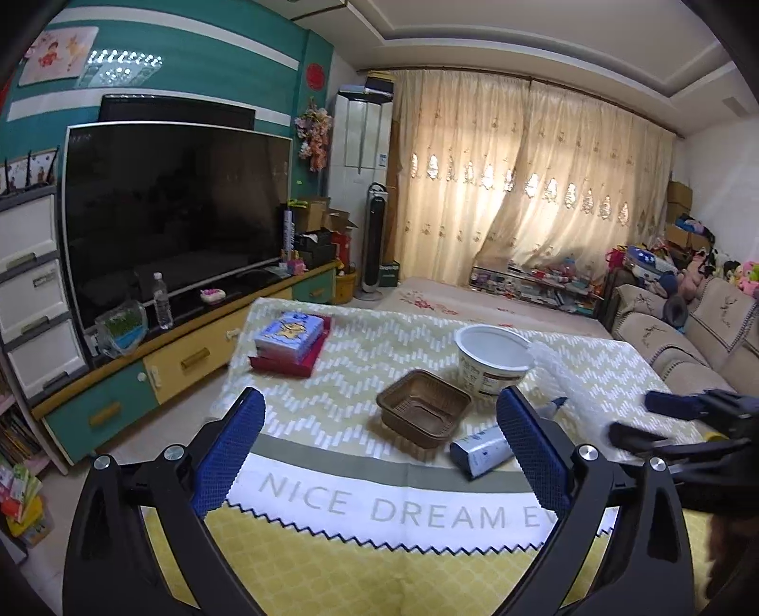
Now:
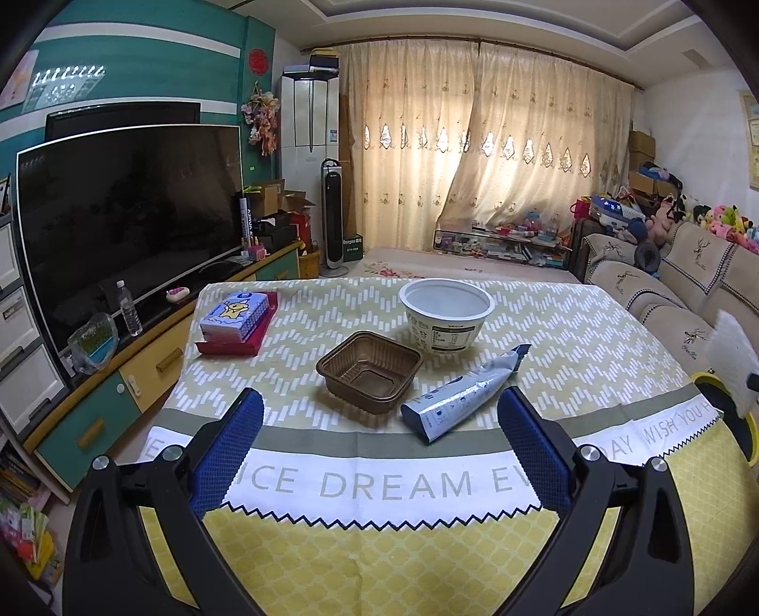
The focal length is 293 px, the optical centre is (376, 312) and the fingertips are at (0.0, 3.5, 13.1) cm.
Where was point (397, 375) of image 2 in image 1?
[445, 414]
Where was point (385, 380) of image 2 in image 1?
[434, 417]
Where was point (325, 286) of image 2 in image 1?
[379, 319]
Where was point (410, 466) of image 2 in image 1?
[453, 498]
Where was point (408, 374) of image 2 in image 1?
[458, 415]
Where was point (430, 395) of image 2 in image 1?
[477, 436]
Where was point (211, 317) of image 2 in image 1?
[267, 333]
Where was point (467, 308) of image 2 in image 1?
[515, 358]
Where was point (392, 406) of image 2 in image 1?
[441, 443]
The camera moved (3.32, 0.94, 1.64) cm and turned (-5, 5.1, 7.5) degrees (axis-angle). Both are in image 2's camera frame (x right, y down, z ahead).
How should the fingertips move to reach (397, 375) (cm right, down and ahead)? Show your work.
In image 1: (445, 414)
Lens distortion: too large to triangulate
Estimated depth ≈ 23.7 cm
Right of the camera = (x − centre x) × depth ÷ focal length = (397 − 376) × 23.7 ÷ 293 = 1.7 cm
Down from the camera = (y − centre y) × depth ÷ focal length = (375 − 312) × 23.7 ÷ 293 = 5.1 cm
Offset = (right, down, depth) − fingertips = (1.7, 5.1, 23.7) − (0.0, 3.5, 13.1) = (1.7, 1.6, 10.6) cm
Would closing now pinch that exact spot? no
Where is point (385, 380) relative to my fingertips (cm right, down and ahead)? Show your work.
In image 1: (434, 417)
Lens distortion: too large to triangulate
Estimated depth ≈ 23.4 cm
Right of the camera = (x − centre x) × depth ÷ focal length = (385 − 376) × 23.4 ÷ 293 = 0.7 cm
Down from the camera = (y − centre y) × depth ÷ focal length = (380 − 312) × 23.4 ÷ 293 = 5.4 cm
Offset = (right, down, depth) − fingertips = (0.7, 5.4, 23.4) − (0.0, 3.5, 13.1) = (0.7, 1.9, 10.3) cm
Would closing now pinch that exact spot? no
